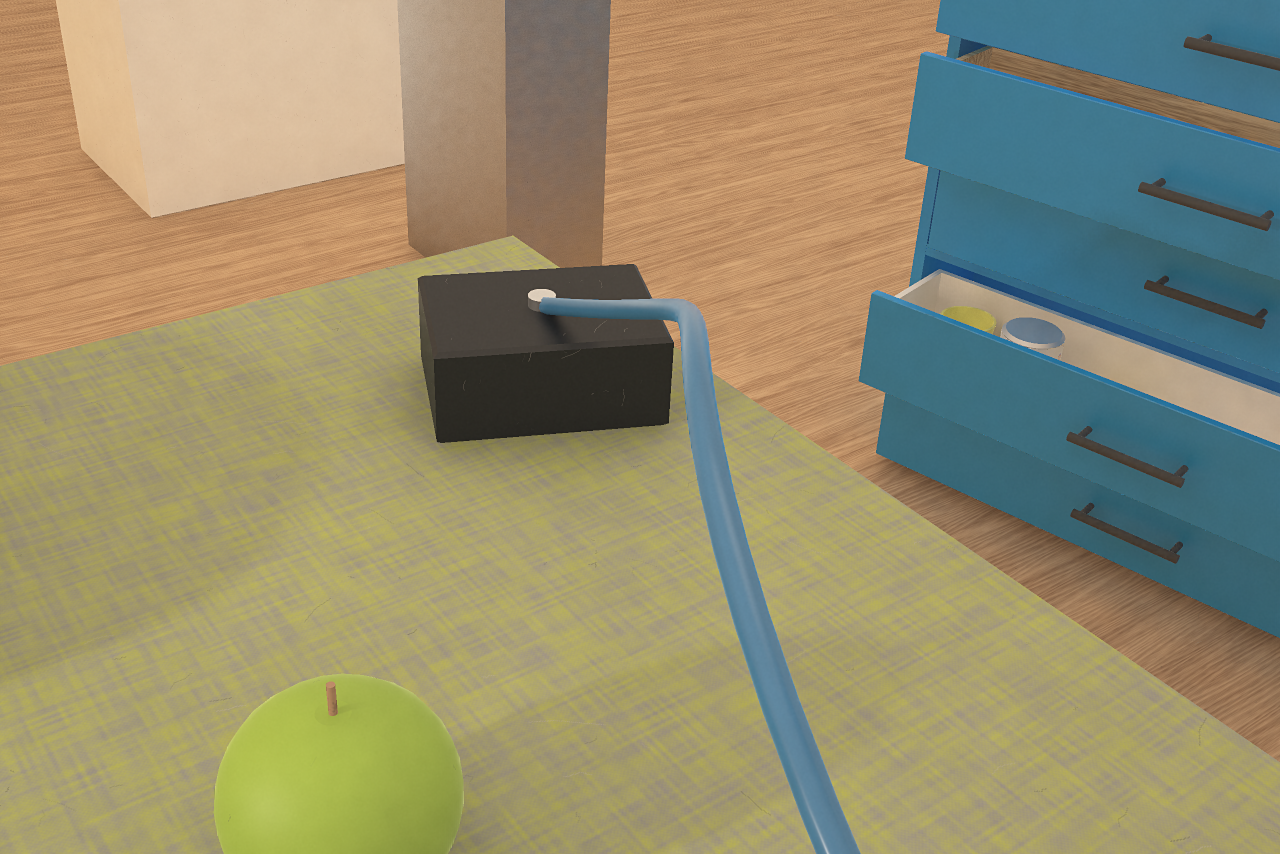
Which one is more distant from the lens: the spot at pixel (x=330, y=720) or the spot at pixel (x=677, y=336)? I'd go with the spot at pixel (x=677, y=336).
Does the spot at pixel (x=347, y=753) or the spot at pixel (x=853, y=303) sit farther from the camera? The spot at pixel (x=853, y=303) is more distant.
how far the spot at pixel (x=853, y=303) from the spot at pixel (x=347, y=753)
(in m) Close to 2.02m.
